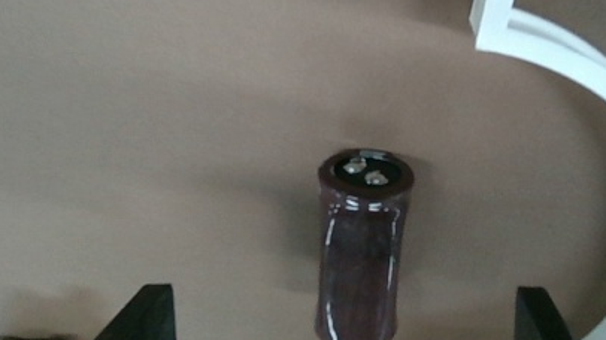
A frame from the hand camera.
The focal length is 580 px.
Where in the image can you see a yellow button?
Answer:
No yellow button in view.
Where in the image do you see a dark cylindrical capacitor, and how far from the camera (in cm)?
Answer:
(x=361, y=251), 17.6cm
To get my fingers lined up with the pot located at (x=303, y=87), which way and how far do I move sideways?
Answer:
Not in view.
